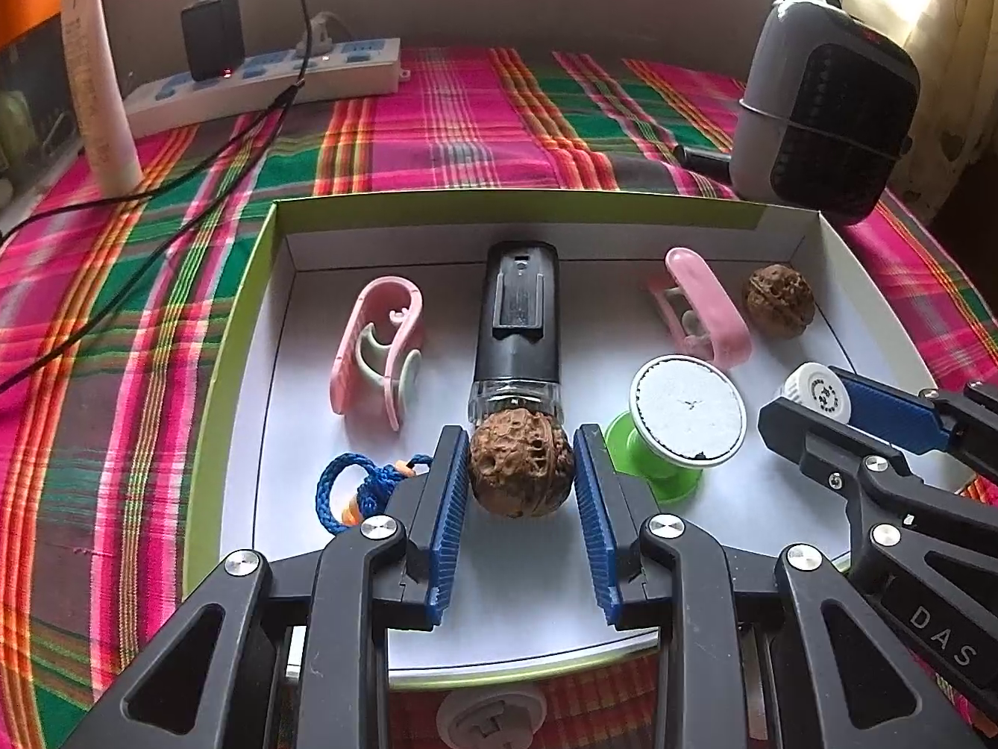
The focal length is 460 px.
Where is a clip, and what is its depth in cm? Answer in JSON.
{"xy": [389, 365], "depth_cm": 12.5}
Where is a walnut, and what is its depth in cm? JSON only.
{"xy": [521, 459], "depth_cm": 10.5}
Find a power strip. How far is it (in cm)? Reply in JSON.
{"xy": [360, 69], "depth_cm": 27.5}
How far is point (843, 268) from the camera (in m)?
0.171
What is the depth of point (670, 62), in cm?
48.7
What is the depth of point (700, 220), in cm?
18.0
